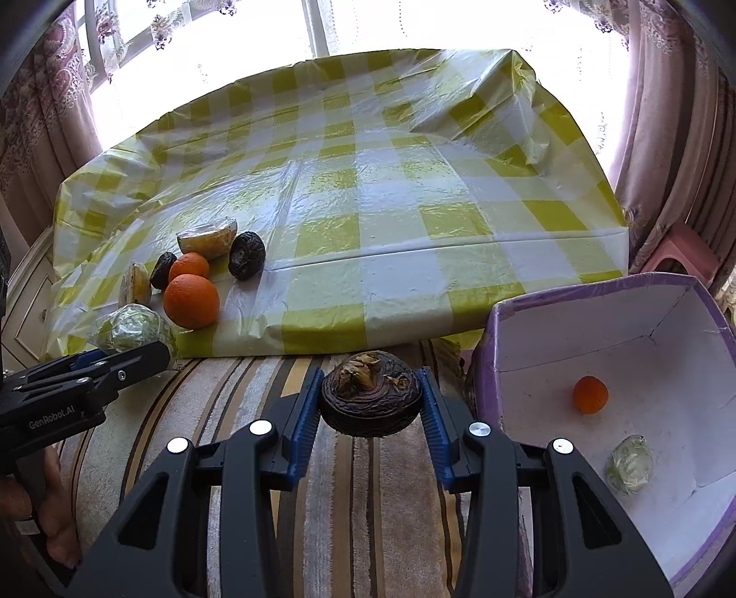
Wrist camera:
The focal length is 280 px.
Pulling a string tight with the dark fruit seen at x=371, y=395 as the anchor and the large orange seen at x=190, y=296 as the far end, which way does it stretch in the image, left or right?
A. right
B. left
B
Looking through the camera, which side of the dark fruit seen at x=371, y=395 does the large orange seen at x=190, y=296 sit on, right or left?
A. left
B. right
A
